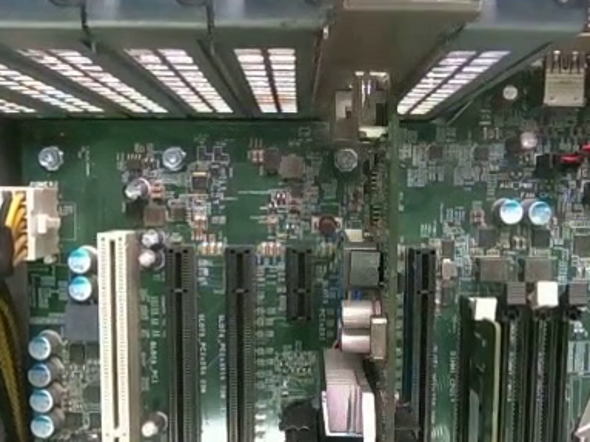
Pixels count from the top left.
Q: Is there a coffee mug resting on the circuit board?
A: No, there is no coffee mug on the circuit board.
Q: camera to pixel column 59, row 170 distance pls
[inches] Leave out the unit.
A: 8.2
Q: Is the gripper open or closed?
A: Can't tell; no gripper is clearly visible.
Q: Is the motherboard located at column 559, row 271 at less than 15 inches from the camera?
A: Yep.
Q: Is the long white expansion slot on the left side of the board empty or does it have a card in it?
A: The long white slot is empty.
